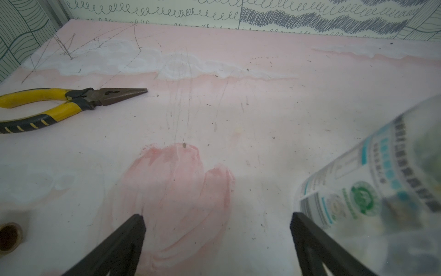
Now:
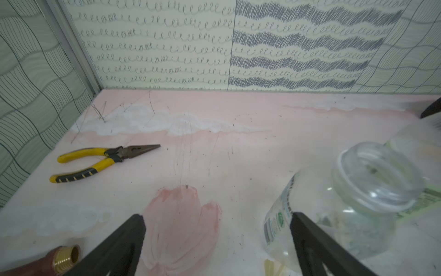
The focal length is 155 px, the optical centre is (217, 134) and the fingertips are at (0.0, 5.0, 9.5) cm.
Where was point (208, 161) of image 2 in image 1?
[214, 113]
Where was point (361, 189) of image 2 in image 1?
out of view
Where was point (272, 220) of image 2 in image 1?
[329, 199]
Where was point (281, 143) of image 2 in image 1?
[312, 95]
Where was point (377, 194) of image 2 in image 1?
out of view
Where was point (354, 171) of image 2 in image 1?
out of view
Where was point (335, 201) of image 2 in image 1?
out of view
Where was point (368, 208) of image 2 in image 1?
out of view
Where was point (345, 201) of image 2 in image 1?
out of view
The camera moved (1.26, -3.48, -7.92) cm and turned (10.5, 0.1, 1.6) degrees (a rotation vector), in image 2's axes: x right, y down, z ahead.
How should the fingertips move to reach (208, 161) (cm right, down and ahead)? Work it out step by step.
Same point in image 1: (214, 113)
Lens distortion: small, but non-square pixels can throw off triangulation
Depth by eye ≈ 28.7 cm
Right of the camera ≈ -1.8 cm
Down from the camera ≈ 4.8 cm
From the fingertips = (right, down, depth) − fingertips = (-1.8, 4.8, 28.7) − (0.0, 5.0, 9.5) = (-1.8, -0.2, 19.2) cm
Would the fingertips close on that exact spot? no
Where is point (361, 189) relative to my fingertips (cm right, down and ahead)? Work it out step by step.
Same point in image 1: out of view, so can't triangulate
Depth by eye ≈ 9.3 cm
Right of the camera ≈ 8.6 cm
Down from the camera ≈ 3.1 cm
From the fingertips = (right, down, depth) − fingertips = (8.6, 3.1, 9.3) − (0.0, 5.0, 9.5) = (8.6, -1.9, -0.2) cm
Would the fingertips close on that exact spot? no
